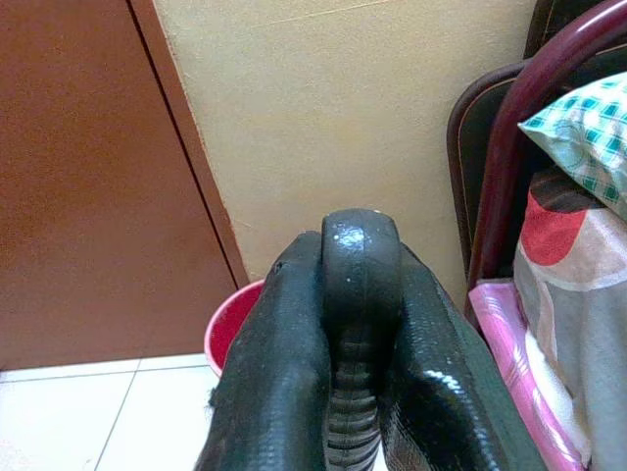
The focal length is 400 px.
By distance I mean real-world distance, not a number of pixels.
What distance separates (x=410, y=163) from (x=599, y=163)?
307 mm

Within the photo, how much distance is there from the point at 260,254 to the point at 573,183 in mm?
570

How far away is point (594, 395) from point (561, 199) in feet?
0.727

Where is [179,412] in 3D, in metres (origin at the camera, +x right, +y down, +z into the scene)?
(-0.309, 0.422, 0.911)

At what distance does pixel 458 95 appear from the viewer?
2.024 ft

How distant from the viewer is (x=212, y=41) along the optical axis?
1.915 feet

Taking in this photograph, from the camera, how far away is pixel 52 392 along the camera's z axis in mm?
1003

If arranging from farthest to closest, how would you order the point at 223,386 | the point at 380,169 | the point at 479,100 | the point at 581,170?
the point at 380,169, the point at 479,100, the point at 581,170, the point at 223,386

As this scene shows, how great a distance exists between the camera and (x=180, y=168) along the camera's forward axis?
72.5 centimetres

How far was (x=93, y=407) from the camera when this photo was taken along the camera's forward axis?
3.120ft

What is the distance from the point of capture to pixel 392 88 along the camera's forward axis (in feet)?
2.020

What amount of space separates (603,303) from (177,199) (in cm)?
68.0

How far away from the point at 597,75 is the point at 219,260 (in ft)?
2.321

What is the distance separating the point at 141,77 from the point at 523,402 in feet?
2.388

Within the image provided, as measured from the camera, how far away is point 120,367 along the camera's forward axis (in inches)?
40.48

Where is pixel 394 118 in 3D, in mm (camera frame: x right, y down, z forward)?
(130, -179, 644)

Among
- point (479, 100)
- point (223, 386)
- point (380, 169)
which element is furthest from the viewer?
point (380, 169)

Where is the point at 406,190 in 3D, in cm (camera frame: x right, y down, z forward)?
(16.8, -7.0, 72.5)

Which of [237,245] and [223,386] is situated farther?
[237,245]

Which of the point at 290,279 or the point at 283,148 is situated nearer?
the point at 290,279

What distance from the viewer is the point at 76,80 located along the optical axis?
62.0 centimetres

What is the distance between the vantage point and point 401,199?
73.7 centimetres

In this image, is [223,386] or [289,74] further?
[289,74]
